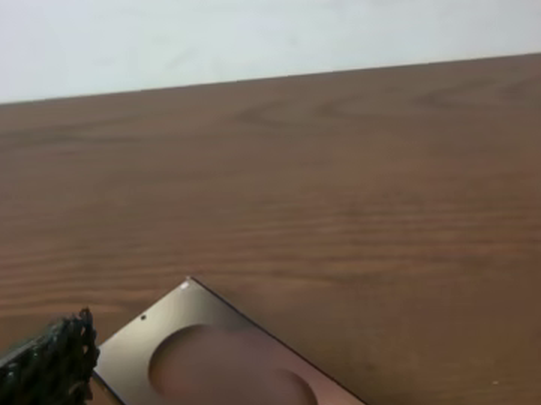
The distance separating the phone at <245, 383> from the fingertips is 7.1 inches.
